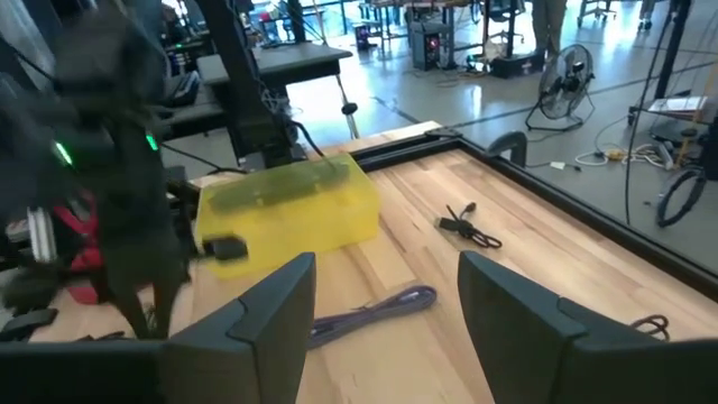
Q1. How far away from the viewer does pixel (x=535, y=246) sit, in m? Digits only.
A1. 0.47

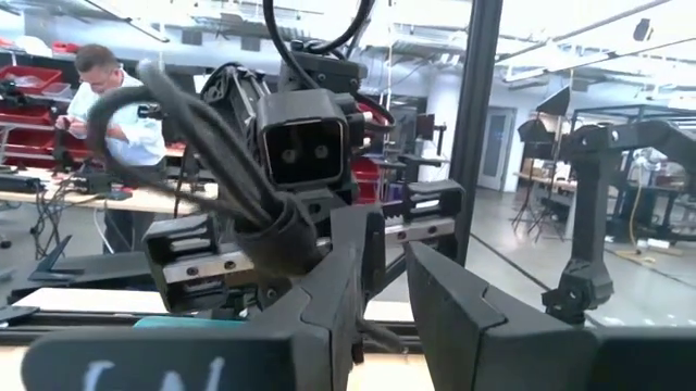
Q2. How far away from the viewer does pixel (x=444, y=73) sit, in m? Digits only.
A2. 4.51

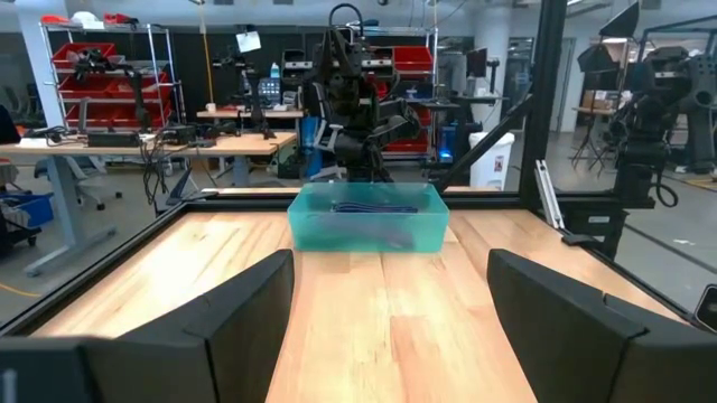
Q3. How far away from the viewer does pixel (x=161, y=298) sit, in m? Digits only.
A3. 0.45

